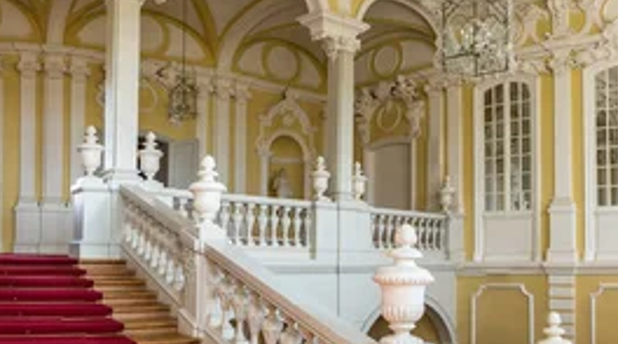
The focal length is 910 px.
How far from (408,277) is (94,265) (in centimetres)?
439

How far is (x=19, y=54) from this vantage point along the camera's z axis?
13.7 m

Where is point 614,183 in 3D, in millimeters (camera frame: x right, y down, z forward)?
(4193, 160, 12256)

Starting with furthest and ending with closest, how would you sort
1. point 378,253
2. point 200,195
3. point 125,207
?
point 378,253, point 125,207, point 200,195

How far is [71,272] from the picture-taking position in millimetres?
8273

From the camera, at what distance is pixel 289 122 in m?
16.3

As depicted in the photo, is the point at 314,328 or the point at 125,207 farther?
the point at 125,207

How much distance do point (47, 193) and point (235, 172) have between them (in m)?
3.19

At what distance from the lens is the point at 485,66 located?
647cm

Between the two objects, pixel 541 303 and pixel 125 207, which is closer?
pixel 125 207

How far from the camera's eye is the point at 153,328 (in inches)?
282

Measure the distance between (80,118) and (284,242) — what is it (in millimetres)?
5022

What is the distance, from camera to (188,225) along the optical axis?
24.3 ft

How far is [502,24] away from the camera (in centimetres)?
643

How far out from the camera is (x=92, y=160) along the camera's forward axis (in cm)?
920

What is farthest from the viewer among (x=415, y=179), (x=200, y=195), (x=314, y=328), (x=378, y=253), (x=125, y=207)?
(x=415, y=179)

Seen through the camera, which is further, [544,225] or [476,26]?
[544,225]

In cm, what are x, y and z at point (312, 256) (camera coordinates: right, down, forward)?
(5, 98, 1055)

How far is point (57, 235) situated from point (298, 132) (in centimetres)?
481

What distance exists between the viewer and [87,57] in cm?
1400

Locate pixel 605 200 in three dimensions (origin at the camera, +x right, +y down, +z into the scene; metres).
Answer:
(4.08, 0.39, 12.32)

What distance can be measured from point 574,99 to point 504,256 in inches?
95.4

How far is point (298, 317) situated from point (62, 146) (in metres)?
8.70
